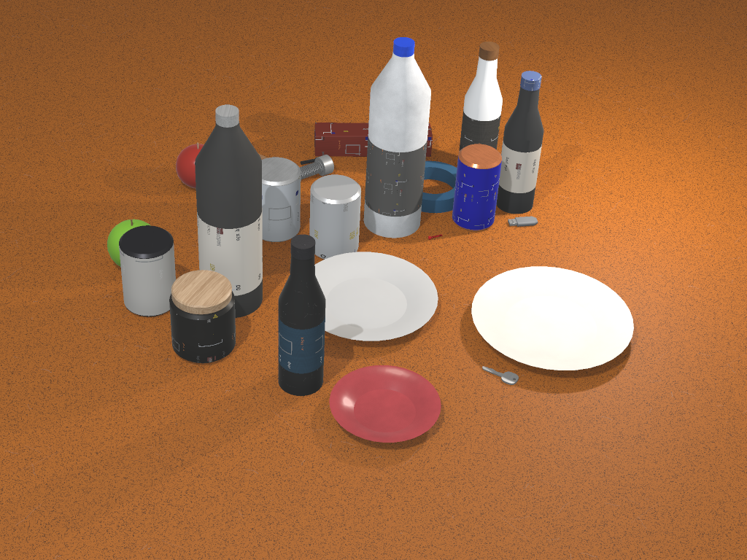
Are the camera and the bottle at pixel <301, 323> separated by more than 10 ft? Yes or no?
no
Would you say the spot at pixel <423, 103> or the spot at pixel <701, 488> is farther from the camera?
the spot at pixel <423, 103>
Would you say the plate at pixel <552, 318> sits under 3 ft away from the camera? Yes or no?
no
